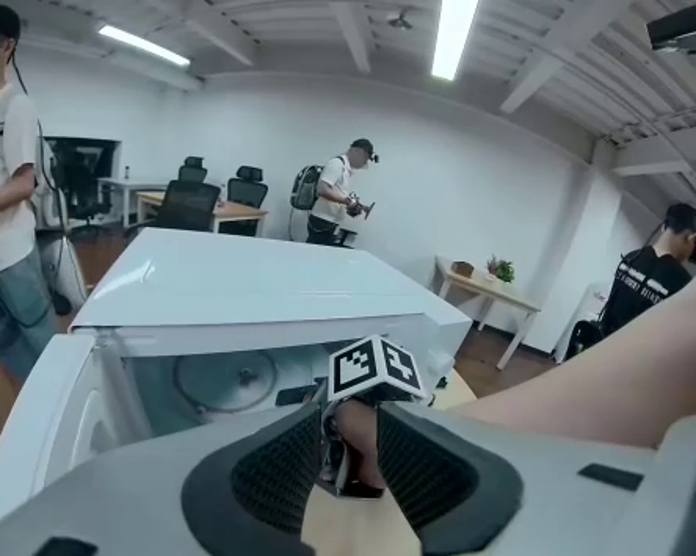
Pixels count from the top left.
Prompt: How far does the camera sit from the spot at pixel [486, 282], in metres?
Response: 2.08 m

Prompt: Does the gap between the lens and the spot at pixel [516, 248] exceed 6 m?
Response: no

Prompt: The plate at [229, 378] is less than 0.52 m from camera, true?
Response: yes

Prompt: Is the spot at pixel [505, 335] nearer than 4 m to the camera or not?
Response: yes

Prompt: Does the spot at pixel [264, 140] lie beyond 7.1 m of the camera?
Response: no

Prompt: Which is nearer to us in this shot, the spot at pixel [387, 143] or the spot at pixel [199, 351]?
Response: the spot at pixel [199, 351]

